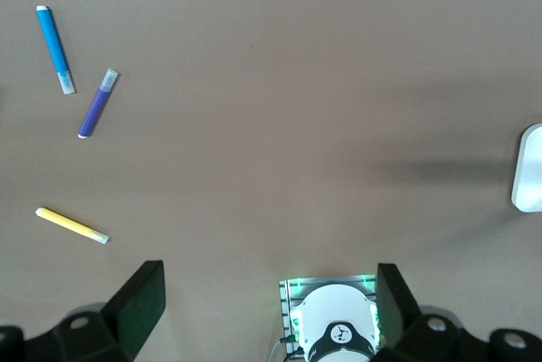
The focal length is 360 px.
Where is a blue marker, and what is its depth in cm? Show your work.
Location: (44, 13)
Opposite edges: (41, 5), (70, 92)
Span in pixels = √((70 - 41)² + (92 - 5)²) = 92 px
Physical span ≈ 13.2 cm
Depth = focal length × physical span / span in pixels = 360 × 13.2 / 92 = 51.7 cm
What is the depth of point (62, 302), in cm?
73.9
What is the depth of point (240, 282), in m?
0.726
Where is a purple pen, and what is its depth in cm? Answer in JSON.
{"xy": [100, 100], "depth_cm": 58.3}
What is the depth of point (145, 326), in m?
0.131
